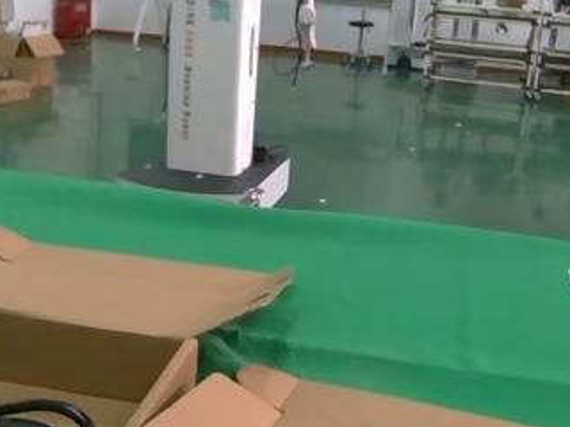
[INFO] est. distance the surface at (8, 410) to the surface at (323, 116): 4.51 m
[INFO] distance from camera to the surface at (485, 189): 3.58 m
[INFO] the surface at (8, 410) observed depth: 0.40 m
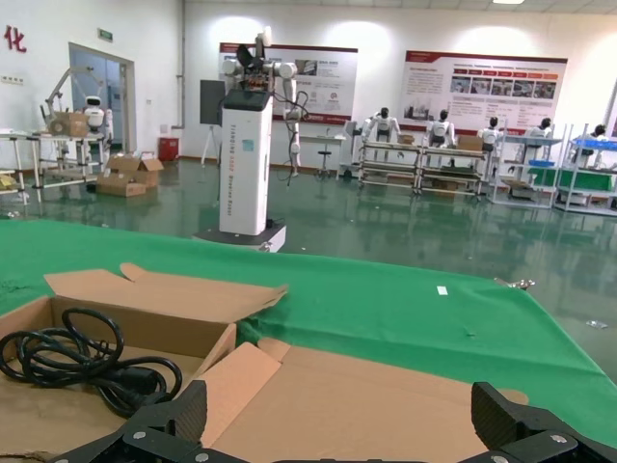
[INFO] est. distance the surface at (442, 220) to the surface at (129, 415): 4.53 m
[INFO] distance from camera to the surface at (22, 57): 4.49 m
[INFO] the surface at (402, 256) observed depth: 3.32 m
